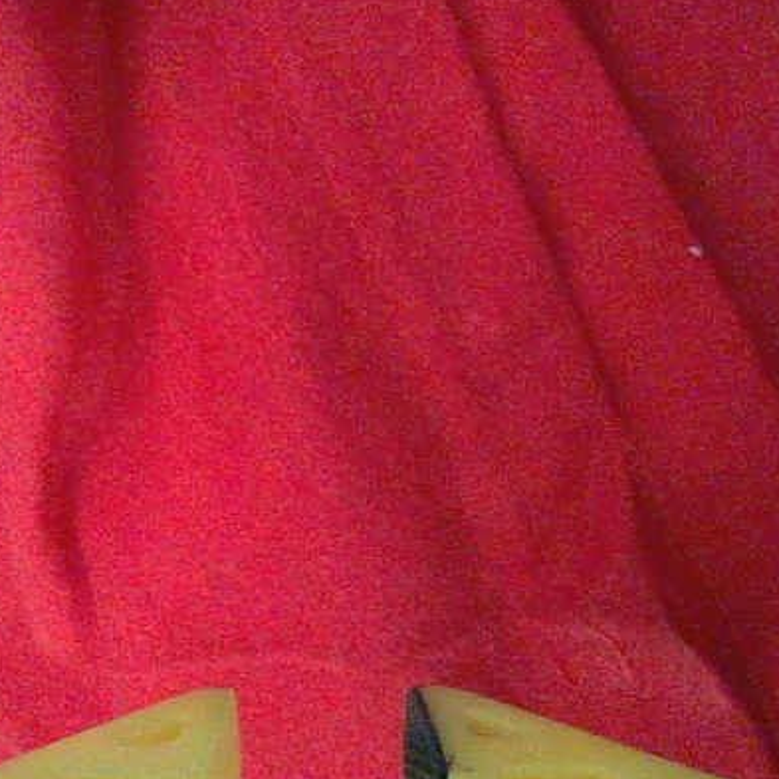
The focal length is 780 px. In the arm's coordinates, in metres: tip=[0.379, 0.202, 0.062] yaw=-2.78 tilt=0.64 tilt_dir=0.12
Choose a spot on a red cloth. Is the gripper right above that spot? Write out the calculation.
Red cloth: pixel (175, 326)
Spot straight below the gripper: (462, 599)
Gap right in the picture ≈ -0.057 m
Gap up in the picture ≈ 0.038 m
Picture right, in the arm's axes = (cos(yaw), sin(yaw)) = (cos(-2.78), sin(-2.78)) = (-0.935, -0.354)
Picture up, in the arm's axes = (-sin(yaw), cos(yaw)) = (0.354, -0.935)
Move = gap right · picture right + gap up · picture up = -0.057 · (-0.935, -0.354) + 0.038 · (0.354, -0.935) = (0.067, -0.015) m
Goal = tip + move = (0.379, 0.202) + (0.067, -0.015) = (0.446, 0.187) m
Length of the move = √(0.067² + (-0.015)²) = 0.069 m
Lined up (within 0.02 m)? 0.069 ≥ 0.02, so no
